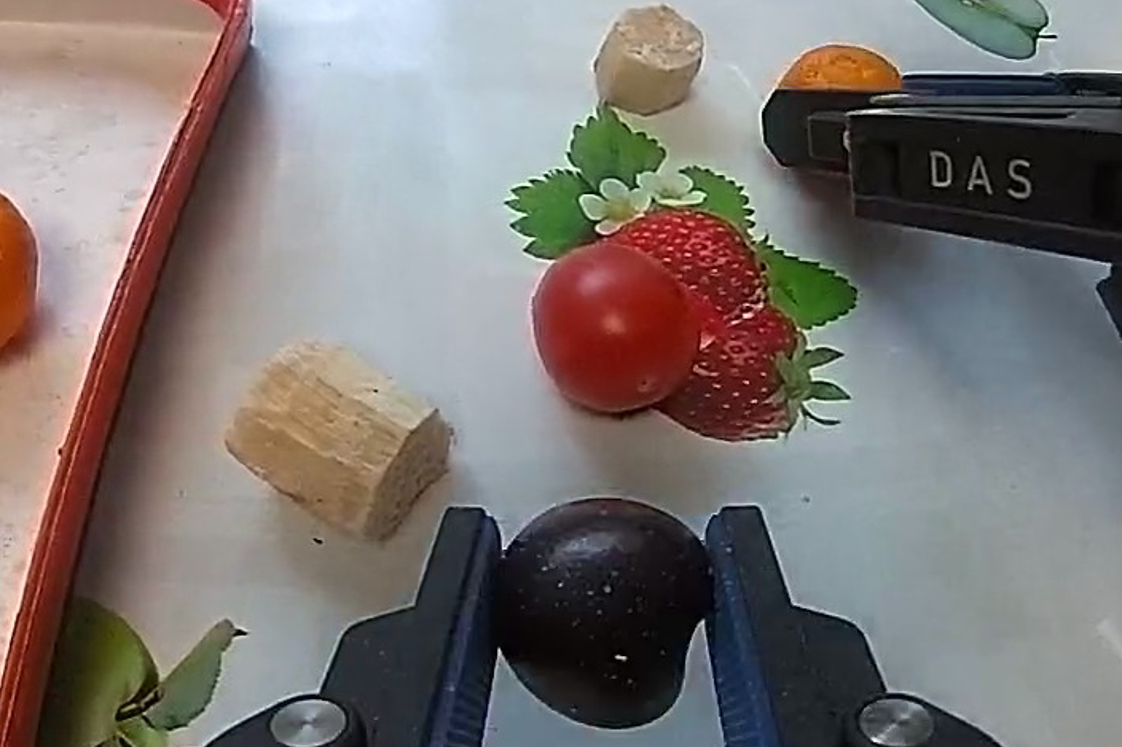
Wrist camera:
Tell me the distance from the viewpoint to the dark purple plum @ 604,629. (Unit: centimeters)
10.7 centimeters
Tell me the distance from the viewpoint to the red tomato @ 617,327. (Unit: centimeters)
18.1 centimeters
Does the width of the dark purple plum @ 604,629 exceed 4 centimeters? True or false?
false
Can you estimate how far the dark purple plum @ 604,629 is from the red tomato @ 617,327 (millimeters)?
81 millimeters
